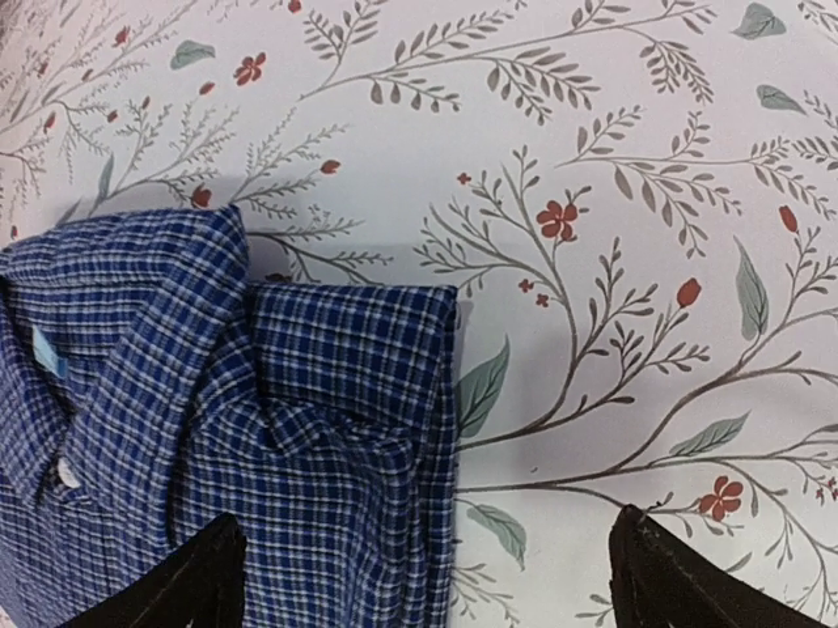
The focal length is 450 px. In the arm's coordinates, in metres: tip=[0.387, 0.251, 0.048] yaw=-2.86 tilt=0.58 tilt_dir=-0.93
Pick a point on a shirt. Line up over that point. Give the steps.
Shirt: at (263, 432)
Spot straight below the gripper: (451, 497)
Offset right in the image ≈ -0.046 m
Offset up in the image ≈ 0.023 m
Image right, in the arm's axes = (cos(yaw), sin(yaw)) = (cos(-2.86), sin(-2.86)) = (-0.961, -0.278)
Image up, in the arm's axes = (-sin(yaw), cos(yaw)) = (0.278, -0.961)
Move = offset right · image right + offset up · image up = -0.046 · (-0.961, -0.278) + 0.023 · (0.278, -0.961) = (0.051, -0.009) m
New position = tip + move = (0.387, 0.251) + (0.051, -0.009) = (0.438, 0.242) m
Distance to move = √(0.051² + (-0.009)²) = 0.052 m
Lined up to begin with (within 0.02 m)? 0.052 ≥ 0.02, so no
